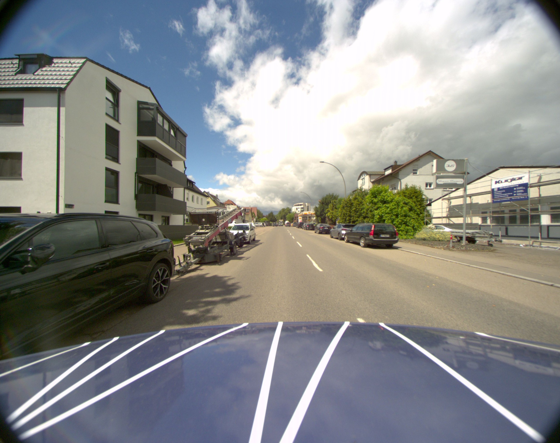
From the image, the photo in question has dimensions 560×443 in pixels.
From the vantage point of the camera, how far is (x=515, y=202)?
15.1 metres

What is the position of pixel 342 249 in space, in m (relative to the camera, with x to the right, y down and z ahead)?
(3.57, 1.53, 11.48)

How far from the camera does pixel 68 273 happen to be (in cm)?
231

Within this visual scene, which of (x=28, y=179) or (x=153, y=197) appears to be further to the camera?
(x=153, y=197)

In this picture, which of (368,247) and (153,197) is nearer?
(368,247)

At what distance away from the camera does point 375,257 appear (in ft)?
30.4

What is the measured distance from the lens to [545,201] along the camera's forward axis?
1414cm

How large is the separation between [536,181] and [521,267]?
1362 centimetres

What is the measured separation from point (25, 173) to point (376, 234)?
61.0ft

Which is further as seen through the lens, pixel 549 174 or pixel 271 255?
pixel 549 174

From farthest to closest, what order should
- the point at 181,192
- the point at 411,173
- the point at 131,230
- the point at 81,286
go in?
the point at 411,173, the point at 181,192, the point at 131,230, the point at 81,286

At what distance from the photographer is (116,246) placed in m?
3.55

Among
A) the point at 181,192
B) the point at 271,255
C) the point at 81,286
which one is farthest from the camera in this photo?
the point at 181,192

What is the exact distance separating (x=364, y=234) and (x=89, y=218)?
16083 millimetres

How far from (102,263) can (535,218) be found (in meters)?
24.7

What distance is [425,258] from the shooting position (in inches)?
352

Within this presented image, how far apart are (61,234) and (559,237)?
24427 mm

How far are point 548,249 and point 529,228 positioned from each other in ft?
7.33

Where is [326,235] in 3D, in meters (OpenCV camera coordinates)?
(5.62, 1.42, 24.40)

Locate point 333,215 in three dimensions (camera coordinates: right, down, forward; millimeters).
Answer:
(9516, -1522, 35634)

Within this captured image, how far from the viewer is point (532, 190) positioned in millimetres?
14877

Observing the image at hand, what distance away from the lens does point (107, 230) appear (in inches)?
119

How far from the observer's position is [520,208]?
15.6m
